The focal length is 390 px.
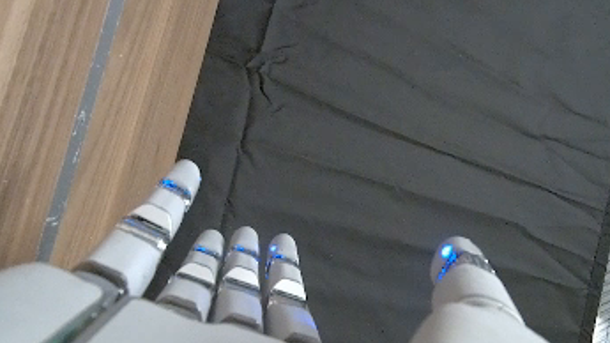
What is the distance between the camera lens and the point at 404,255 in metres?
0.679

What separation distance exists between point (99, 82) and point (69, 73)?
3.8 cm

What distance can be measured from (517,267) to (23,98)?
79.7cm

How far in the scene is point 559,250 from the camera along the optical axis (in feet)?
2.504

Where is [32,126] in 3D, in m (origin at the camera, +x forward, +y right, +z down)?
(0.206, -0.137, -0.020)

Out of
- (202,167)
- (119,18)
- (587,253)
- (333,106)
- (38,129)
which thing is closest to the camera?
(38,129)

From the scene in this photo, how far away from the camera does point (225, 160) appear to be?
0.612m

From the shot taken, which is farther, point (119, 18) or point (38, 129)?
point (119, 18)

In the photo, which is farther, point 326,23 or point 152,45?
point 326,23

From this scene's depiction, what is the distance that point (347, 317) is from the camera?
635 millimetres

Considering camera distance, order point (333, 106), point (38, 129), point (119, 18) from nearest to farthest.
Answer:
point (38, 129), point (119, 18), point (333, 106)

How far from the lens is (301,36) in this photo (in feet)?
2.246

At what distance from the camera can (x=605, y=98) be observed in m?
0.826

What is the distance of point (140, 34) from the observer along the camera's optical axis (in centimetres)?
31.8

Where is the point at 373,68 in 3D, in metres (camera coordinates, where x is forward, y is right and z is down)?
(0.719, 0.123, -0.164)

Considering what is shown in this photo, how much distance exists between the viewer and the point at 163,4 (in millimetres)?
355

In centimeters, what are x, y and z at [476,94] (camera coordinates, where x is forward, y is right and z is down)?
(76.8, 33.0, -13.1)

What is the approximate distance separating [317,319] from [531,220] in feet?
1.532

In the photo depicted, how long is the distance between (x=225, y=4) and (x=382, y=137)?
0.322m

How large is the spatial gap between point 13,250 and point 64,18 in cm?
11.5

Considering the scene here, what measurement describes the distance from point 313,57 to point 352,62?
0.072 metres

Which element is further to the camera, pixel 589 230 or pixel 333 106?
pixel 589 230

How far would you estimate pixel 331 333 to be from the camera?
0.624m
